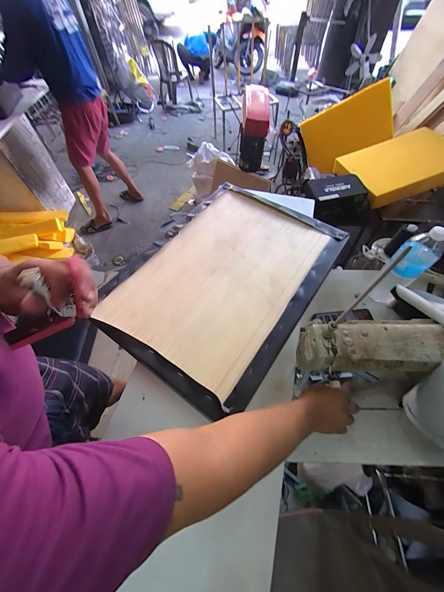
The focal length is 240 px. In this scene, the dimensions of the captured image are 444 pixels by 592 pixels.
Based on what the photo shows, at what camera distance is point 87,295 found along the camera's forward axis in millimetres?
301

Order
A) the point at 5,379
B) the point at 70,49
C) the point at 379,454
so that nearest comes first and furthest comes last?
the point at 5,379 < the point at 379,454 < the point at 70,49

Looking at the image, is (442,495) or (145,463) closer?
(145,463)

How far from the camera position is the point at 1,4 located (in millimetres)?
1355

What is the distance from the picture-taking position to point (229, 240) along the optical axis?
68.3 cm

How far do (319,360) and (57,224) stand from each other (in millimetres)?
2257

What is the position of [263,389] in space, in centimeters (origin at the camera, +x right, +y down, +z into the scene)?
(10.0, 22.6, 57.1)

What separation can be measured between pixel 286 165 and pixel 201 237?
1815 mm

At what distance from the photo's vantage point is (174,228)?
0.710 m

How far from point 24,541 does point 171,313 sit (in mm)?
439

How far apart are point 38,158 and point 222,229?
2250 mm

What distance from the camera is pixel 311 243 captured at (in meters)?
0.674

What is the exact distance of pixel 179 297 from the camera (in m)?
0.581

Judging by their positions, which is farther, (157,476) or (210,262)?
(210,262)

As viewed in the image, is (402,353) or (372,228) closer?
(402,353)

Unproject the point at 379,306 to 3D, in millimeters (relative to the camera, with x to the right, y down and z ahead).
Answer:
(472, 32, 710)

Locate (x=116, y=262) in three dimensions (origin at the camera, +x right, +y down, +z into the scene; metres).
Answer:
(-0.888, -0.282, 1.999)

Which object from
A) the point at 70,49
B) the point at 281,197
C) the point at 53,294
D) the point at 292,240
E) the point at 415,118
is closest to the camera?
the point at 53,294

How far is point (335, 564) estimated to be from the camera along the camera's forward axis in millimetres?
652

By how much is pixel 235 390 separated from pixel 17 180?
95.38 inches

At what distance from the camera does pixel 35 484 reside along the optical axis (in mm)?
150

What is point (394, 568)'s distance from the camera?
58.6cm

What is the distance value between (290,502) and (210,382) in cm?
96.4
